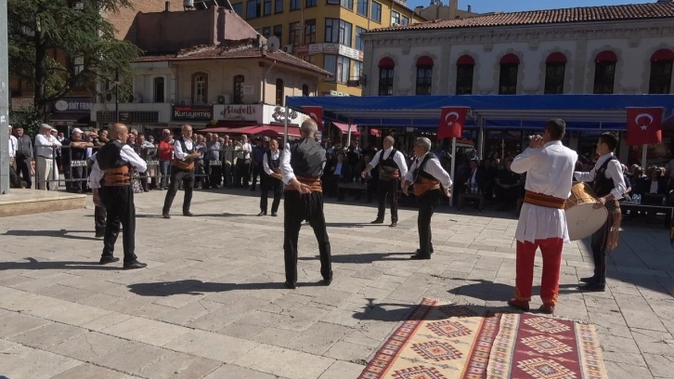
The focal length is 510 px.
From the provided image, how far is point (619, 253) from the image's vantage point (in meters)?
8.26

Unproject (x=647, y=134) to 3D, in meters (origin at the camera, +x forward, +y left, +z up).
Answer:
(11.20, -6.88, 1.22)

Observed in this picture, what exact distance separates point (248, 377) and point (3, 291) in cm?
321

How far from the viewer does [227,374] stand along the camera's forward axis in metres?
3.44

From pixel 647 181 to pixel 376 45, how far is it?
1988 cm

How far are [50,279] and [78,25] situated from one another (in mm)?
18721

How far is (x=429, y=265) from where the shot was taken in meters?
6.76

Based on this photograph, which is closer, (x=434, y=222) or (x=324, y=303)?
(x=324, y=303)

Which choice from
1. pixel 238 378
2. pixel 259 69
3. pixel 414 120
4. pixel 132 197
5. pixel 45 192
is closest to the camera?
pixel 238 378

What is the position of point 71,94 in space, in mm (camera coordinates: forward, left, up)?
(36656, 19210, 6897)

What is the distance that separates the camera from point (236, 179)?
1692cm

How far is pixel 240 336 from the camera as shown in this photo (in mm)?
4098

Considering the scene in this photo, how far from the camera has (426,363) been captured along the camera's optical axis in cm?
363

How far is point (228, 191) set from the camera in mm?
15539

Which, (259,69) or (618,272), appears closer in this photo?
(618,272)

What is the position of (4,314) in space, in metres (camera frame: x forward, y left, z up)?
(4.43, 2.91, -1.09)

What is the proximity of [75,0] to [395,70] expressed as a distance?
53.7ft

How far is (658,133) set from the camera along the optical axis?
11125mm

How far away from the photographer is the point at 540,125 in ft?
57.9

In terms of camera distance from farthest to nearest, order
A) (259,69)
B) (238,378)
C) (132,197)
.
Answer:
1. (259,69)
2. (132,197)
3. (238,378)

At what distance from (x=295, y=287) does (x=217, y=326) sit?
4.22ft

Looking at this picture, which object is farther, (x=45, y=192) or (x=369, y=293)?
(x=45, y=192)

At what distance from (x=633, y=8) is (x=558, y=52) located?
16.5 ft
